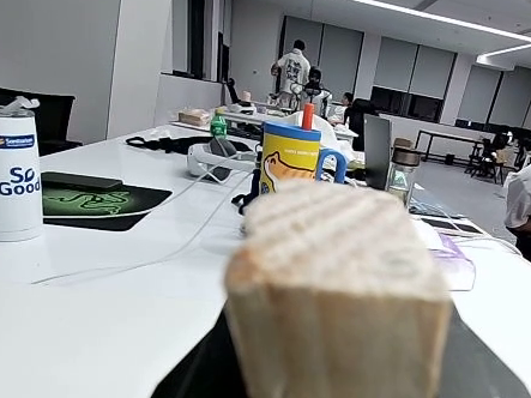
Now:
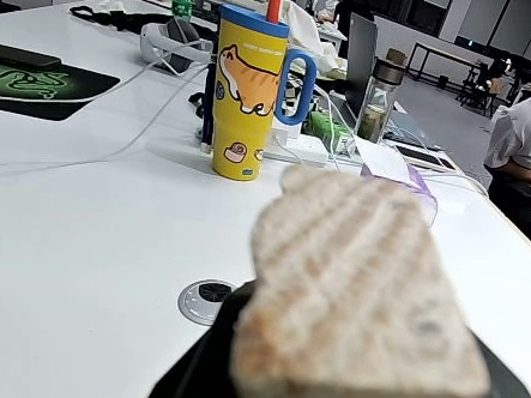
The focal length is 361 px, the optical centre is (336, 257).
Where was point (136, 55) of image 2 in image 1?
[184, 171]
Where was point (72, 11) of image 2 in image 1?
[127, 142]
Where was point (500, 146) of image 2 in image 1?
[516, 207]
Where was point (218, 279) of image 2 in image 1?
hidden
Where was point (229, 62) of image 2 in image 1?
[272, 166]
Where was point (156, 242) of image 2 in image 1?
hidden
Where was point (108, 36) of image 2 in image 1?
[157, 158]
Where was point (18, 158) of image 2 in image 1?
[93, 266]
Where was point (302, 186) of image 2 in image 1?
moved
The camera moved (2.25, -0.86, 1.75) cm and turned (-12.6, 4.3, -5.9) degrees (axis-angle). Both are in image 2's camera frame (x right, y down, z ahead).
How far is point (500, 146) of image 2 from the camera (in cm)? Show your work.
Same point in image 1: (516, 207)
Lens distortion: small
With the camera's turn undone = (516, 207) rotated by (12.6, -4.3, 5.9) degrees = (500, 144)
Parallax in y = 144 - 146 = -2 px, too small to triangulate
Estimated depth ~ 144.1 cm
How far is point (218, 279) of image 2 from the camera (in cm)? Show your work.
Same point in image 1: hidden, so can't triangulate
Estimated depth ~ 34.9 cm
